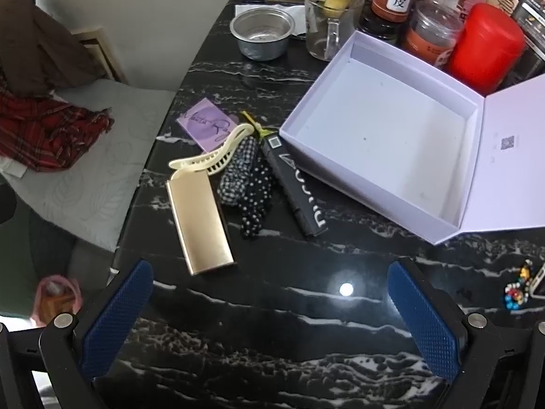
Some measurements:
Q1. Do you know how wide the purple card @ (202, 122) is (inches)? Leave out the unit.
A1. 2.0

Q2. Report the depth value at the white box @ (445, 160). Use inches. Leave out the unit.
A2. 13.3

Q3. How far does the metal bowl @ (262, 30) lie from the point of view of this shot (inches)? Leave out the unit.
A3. 17.5

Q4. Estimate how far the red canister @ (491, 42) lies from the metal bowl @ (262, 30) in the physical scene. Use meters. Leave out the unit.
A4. 0.368

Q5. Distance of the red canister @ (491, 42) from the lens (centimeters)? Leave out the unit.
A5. 28.1

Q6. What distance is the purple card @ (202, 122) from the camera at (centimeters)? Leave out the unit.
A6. 34.8

